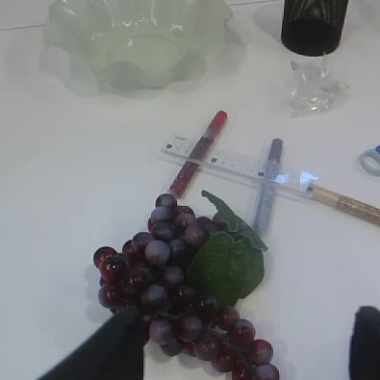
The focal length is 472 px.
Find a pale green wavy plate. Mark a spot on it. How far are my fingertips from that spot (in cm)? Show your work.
Where the fingertips would meet: pixel (246, 339), depth ≈ 12.0 cm
Pale green wavy plate: pixel (137, 40), depth ≈ 62.6 cm
Forward = object depth - fingertip depth = 62.6 - 12.0 = 50.6 cm
Right of the fingertips ≈ -13.5 cm
Down from the fingertips ≈ -26.2 cm
Straight-line distance = √(forward² + right² + down²) = √(50.6² + (-13.5)² + (-26.2)²) = 58.6 cm
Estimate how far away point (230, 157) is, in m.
0.494
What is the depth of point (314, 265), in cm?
41.4
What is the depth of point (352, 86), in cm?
58.1
